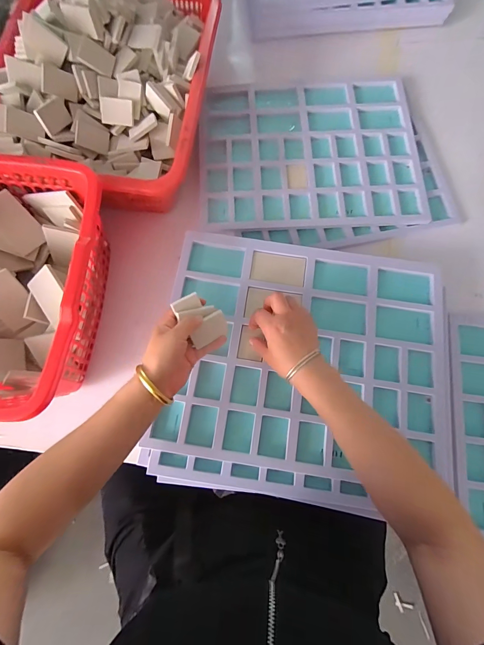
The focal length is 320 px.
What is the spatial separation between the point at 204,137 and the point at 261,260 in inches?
11.87

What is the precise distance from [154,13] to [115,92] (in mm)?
148

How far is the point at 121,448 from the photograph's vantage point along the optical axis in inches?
14.20

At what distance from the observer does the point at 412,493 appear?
32.0cm

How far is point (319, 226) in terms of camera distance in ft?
1.935

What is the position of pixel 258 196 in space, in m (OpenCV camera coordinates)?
(0.031, -0.237, 0.598)

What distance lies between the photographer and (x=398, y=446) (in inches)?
13.37

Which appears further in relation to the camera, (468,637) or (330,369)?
(330,369)

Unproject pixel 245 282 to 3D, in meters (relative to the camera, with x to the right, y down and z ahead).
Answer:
(0.005, -0.065, 0.514)

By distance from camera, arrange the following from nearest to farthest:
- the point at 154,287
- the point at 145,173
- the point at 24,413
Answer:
1. the point at 24,413
2. the point at 145,173
3. the point at 154,287

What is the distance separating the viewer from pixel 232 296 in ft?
1.677

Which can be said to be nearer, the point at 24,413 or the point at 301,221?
the point at 24,413

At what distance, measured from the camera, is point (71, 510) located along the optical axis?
332mm

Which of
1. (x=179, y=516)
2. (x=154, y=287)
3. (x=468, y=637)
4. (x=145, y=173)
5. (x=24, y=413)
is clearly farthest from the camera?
(x=154, y=287)

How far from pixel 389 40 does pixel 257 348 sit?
30.21 inches

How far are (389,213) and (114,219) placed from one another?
1.636 feet

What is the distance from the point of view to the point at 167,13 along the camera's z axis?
21.88 inches

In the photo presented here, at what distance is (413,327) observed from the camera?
0.510 metres

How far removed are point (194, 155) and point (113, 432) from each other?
0.526 m

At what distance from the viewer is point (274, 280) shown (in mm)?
520

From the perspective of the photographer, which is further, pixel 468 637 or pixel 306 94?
pixel 306 94

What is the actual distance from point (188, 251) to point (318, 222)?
24.7cm

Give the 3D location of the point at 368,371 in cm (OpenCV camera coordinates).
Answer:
(19.0, 7.5, 47.8)
